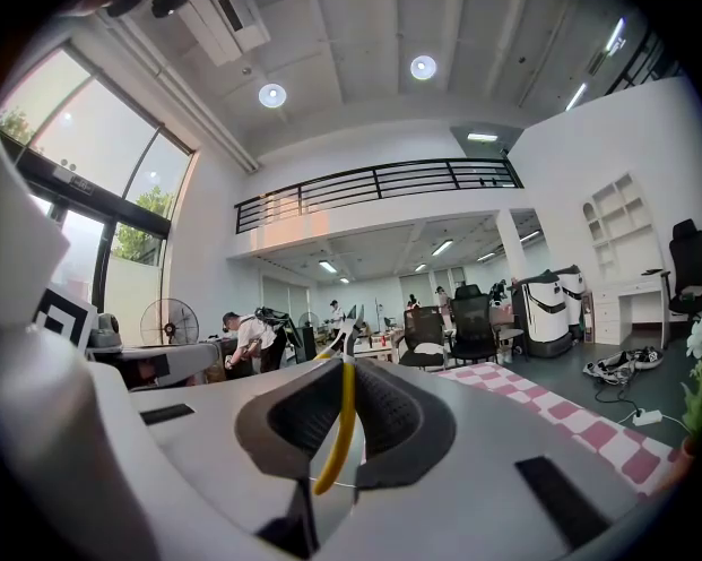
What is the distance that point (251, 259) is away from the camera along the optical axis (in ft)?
12.723

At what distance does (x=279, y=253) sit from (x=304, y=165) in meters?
2.195

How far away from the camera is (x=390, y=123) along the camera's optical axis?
298.6 centimetres

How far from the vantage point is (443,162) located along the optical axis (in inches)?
109.31

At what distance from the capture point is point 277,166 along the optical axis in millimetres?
3487

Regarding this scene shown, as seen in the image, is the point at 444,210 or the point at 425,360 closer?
the point at 425,360

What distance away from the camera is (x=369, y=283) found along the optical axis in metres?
6.416

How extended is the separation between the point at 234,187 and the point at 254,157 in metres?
0.928

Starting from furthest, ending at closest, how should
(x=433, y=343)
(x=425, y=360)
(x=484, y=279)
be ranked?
(x=484, y=279) → (x=433, y=343) → (x=425, y=360)

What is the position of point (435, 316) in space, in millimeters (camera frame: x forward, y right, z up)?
(2015, 1066, -452)

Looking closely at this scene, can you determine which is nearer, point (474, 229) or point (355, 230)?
point (355, 230)

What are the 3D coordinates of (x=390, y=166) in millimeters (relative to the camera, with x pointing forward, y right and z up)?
(2924, 772, 2208)

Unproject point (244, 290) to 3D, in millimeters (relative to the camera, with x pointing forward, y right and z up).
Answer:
(3526, -2407, -227)

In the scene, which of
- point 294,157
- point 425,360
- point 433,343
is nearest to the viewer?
point 425,360

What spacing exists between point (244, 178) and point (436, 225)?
4.922 m

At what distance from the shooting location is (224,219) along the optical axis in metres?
3.047

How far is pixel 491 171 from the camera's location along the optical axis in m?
2.672

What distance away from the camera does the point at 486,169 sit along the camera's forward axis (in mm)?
2674

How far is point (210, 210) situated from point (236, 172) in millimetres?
1518

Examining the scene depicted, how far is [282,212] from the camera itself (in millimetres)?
3204

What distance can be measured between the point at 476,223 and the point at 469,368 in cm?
399.9

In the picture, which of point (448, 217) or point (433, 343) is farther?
point (448, 217)

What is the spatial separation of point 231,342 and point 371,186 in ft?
11.586
